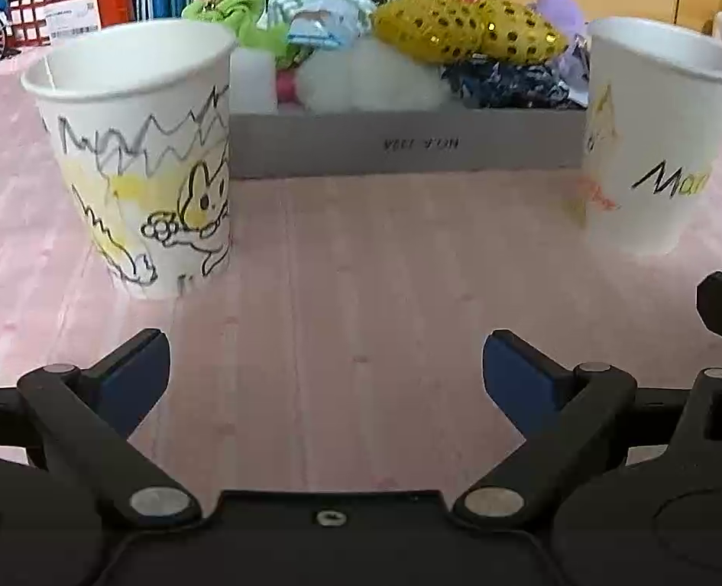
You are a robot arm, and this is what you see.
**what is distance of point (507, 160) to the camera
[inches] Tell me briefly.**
Around 11.0 inches.

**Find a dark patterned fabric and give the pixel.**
(503, 82)

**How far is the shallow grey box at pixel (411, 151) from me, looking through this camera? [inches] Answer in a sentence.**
The depth is 10.7 inches.

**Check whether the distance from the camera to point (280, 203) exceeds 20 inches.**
no

